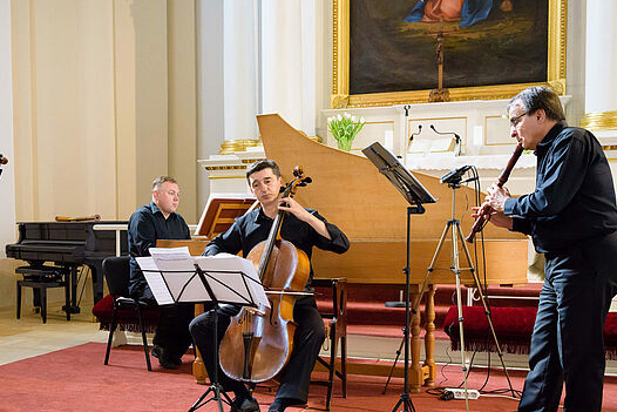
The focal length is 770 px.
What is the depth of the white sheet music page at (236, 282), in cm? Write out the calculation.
Opposite edges: (199, 258), (269, 308)
Actual size across the view ≈ 35.0 cm
Size in pixels = √((269 - 199)² + (308 - 258)²) = 86 px
Depth = focal length × actual size / size in pixels = 770 × 35.0 / 86 = 313.4 cm
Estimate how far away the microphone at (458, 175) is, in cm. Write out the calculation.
Opposite edges: (440, 179), (472, 168)
Actual size across the view ≈ 14.4 cm
Size in pixels = √((472 - 440)² + (179 - 168)²) = 34 px
Depth = focal length × actual size / size in pixels = 770 × 14.4 / 34 = 326.1 cm
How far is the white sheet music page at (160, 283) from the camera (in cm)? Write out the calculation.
Opposite edges: (164, 247), (164, 305)
Actual size across the view ≈ 24.5 cm
Size in pixels = 305 - 247 = 58 px
Depth = focal length × actual size / size in pixels = 770 × 24.5 / 58 = 325.3 cm
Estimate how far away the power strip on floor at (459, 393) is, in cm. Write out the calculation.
Opposite edges: (443, 393), (479, 394)
Actual size across the view ≈ 20.2 cm
Size in pixels = √((479 - 443)² + (394 - 393)²) = 36 px
Depth = focal length × actual size / size in pixels = 770 × 20.2 / 36 = 432.1 cm
